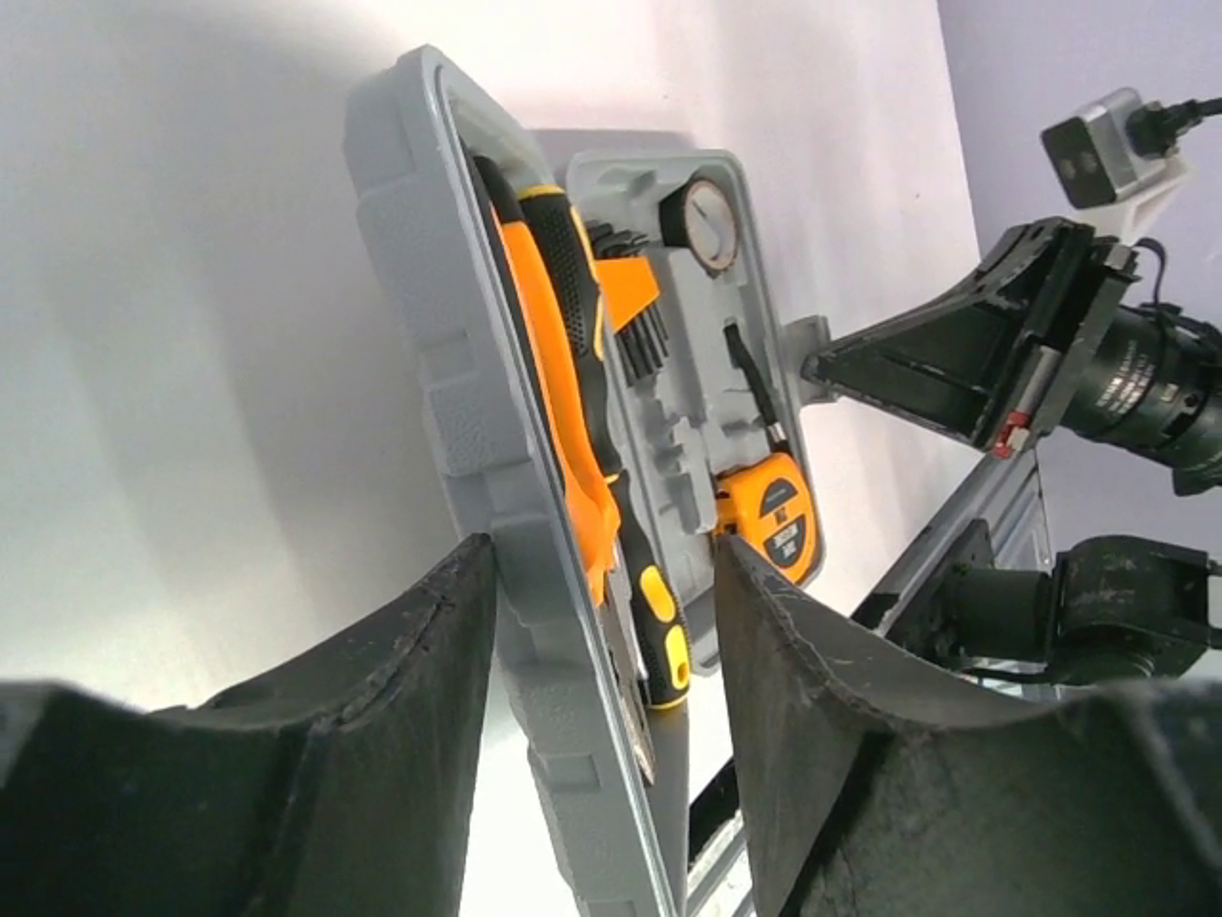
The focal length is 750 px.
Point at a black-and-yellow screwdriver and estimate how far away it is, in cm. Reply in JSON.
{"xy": [554, 220], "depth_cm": 17.3}
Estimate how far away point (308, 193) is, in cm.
20.4
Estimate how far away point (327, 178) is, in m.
0.209
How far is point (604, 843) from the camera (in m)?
0.155
